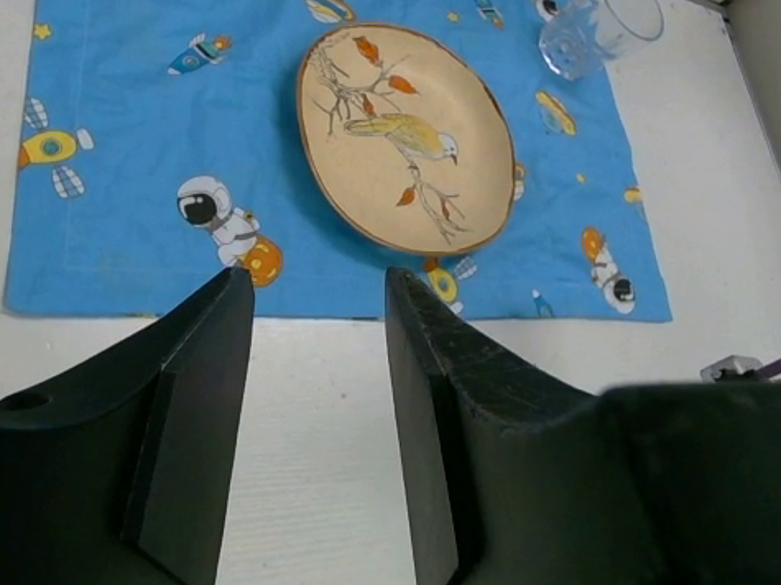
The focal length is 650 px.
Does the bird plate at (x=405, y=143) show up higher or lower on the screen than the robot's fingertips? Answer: The bird plate at (x=405, y=143) is higher in the image.
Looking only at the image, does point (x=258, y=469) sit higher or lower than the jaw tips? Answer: Point (x=258, y=469) is lower in the image.
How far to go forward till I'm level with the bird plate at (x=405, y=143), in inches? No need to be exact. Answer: It's 11in.
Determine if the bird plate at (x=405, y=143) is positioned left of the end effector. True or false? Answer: False.
